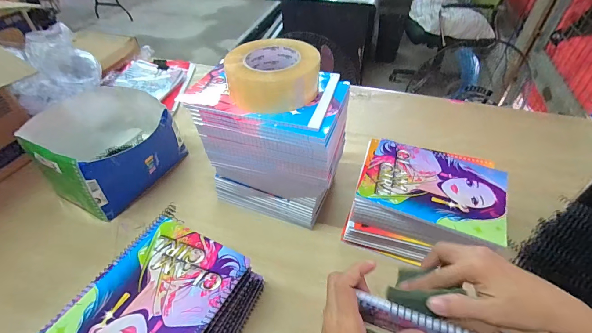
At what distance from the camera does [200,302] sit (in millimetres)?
338

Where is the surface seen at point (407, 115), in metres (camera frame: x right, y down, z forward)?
(0.307, -0.139, 0.815)

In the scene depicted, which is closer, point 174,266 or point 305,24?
point 174,266

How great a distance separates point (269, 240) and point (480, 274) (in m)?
0.334

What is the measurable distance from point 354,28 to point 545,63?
3.770ft

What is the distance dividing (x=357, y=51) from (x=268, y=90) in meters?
2.014

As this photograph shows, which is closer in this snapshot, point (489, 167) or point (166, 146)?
point (489, 167)

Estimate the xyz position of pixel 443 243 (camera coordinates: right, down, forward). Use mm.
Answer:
(174, 91, 350)

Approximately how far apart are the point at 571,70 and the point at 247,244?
165.3 centimetres

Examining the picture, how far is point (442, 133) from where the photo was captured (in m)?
0.774

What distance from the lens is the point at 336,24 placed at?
217.3 cm

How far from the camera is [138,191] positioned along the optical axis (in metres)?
0.582

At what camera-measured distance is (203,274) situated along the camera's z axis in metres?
0.364

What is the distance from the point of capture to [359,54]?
87.09 inches

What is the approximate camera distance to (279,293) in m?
0.454

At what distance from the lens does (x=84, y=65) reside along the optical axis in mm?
816

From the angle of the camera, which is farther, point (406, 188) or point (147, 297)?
point (406, 188)

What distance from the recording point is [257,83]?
0.401 m

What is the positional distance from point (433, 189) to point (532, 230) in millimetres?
219

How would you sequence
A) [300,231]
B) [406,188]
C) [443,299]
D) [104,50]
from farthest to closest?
[104,50]
[300,231]
[406,188]
[443,299]

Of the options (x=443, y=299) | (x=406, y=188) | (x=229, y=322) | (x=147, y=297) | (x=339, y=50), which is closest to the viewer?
(x=443, y=299)

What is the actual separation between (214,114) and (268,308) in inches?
11.50

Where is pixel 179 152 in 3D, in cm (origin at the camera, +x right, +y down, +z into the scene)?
(-25.8, -3.1, 65.8)
